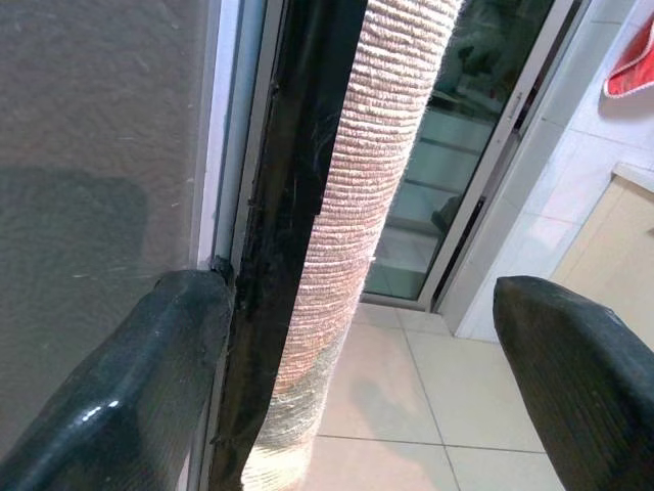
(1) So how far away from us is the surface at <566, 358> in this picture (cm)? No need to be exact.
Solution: 7cm.
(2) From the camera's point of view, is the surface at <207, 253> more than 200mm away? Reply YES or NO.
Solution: NO
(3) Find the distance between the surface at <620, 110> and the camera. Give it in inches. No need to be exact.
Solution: The depth is 40in.
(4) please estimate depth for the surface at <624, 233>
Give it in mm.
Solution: 1071mm, roughly.
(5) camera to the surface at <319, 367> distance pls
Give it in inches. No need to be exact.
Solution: I'd estimate 5in.
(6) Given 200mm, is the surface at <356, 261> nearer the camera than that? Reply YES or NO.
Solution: YES
